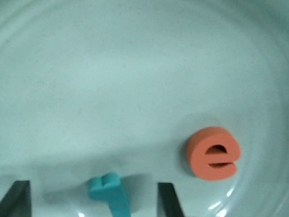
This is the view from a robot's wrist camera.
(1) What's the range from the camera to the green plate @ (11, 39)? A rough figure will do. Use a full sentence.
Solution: From the lens, the green plate @ (11, 39) is about 13 centimeters away.
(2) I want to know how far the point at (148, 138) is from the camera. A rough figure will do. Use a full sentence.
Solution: The z-distance from the camera to the point at (148, 138) is 16 centimeters.
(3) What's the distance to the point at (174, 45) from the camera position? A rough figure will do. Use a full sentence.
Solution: Relative to the camera, the point at (174, 45) sits at a depth of 15 centimeters.
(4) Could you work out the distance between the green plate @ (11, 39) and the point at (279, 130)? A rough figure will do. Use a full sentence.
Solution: The distance separating the green plate @ (11, 39) and the point at (279, 130) is roughly 13 centimeters.
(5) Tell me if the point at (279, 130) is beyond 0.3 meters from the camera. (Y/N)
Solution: N
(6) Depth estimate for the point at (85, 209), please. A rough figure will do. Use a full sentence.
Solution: The point at (85, 209) lies at roughly 17 centimeters from the camera.
